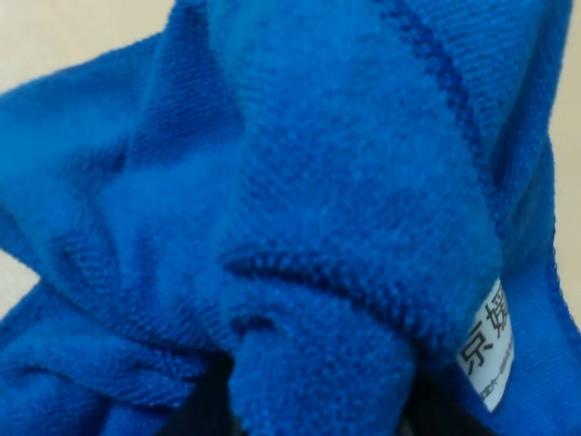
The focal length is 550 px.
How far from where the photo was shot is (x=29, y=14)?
0.233 meters

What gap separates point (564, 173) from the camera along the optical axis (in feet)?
0.610

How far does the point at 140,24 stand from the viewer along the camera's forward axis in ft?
0.734

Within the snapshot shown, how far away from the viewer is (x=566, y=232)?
18.1cm

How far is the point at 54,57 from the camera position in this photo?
22.7 centimetres
